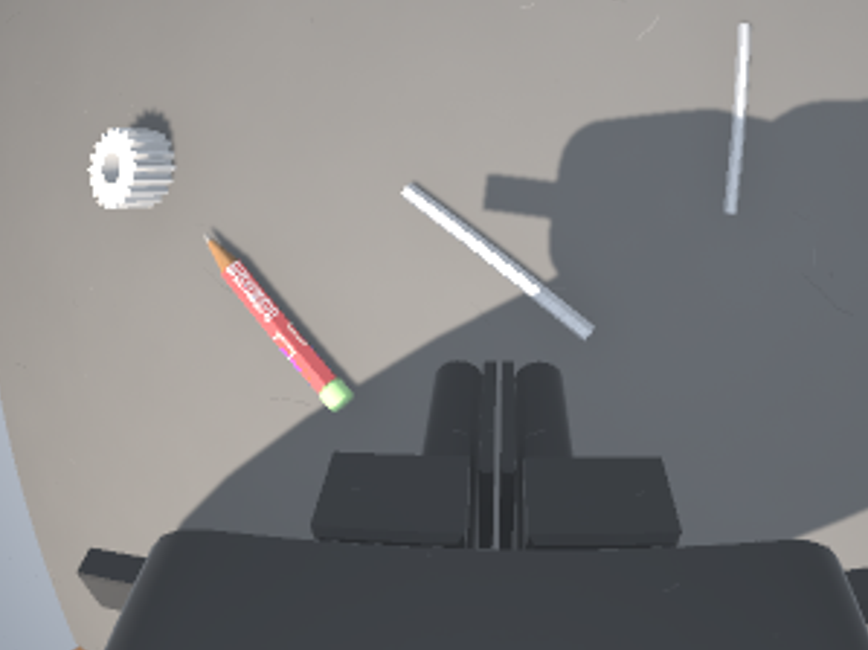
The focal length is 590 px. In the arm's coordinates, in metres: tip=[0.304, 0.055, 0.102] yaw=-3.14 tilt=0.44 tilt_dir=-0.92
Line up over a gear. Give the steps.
Gear: at (140, 169)
Spot straight below the gripper: (569, 329)
Offset right in the picture ≈ -0.177 m
Offset up in the picture ≈ 0.062 m
Picture right, in the arm's axes = (cos(yaw), sin(yaw)) = (cos(-3.14), sin(-3.14)) = (-1.000, -0.002)
Picture up, in the arm's axes = (-sin(yaw), cos(yaw)) = (0.002, -1.000)
Move = offset right × picture right + offset up × picture up = -0.177 × (-1.000, -0.002) + 0.062 × (0.002, -1.000) = (0.177, -0.062) m
Target = tip + move = (0.304, 0.055) + (0.177, -0.062) = (0.481, -0.007) m
Distance to move = √(0.177² + (-0.062)²) = 0.188 m
Lined up before the move (within 0.02 m)? 0.188 ≥ 0.02, so no
